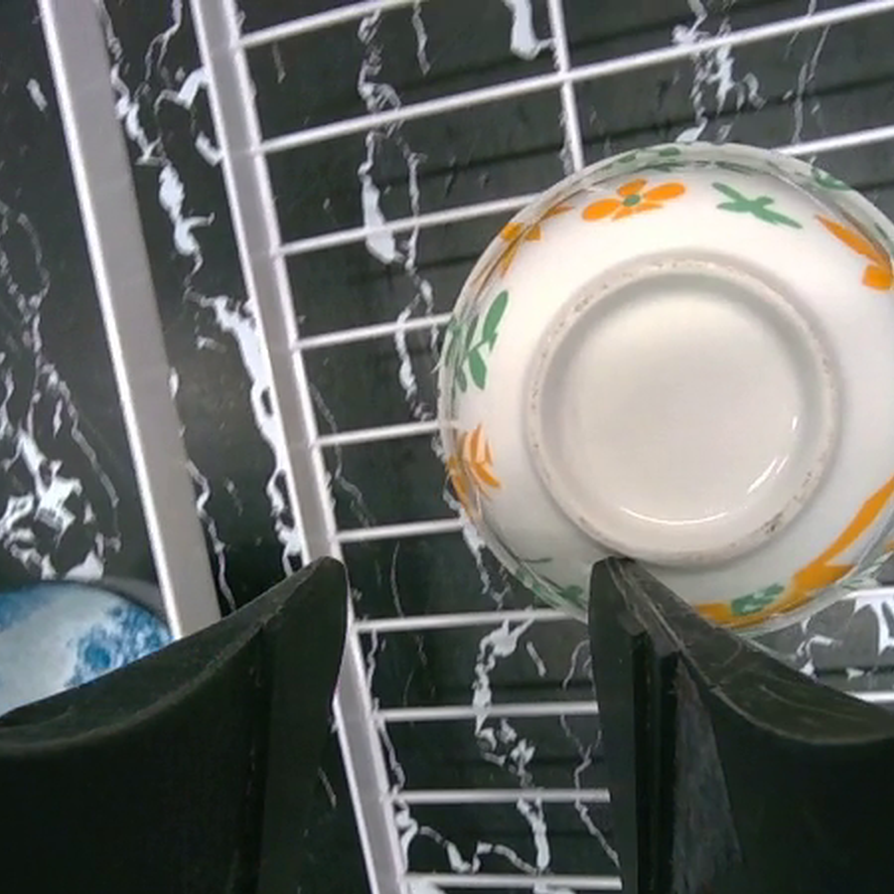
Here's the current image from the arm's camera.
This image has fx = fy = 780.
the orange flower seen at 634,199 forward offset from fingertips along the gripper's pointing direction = 4 cm
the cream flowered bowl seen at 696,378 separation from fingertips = 6 cm
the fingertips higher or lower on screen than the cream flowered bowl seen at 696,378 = lower
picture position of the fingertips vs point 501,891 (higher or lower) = higher
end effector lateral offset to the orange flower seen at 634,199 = 3 cm right
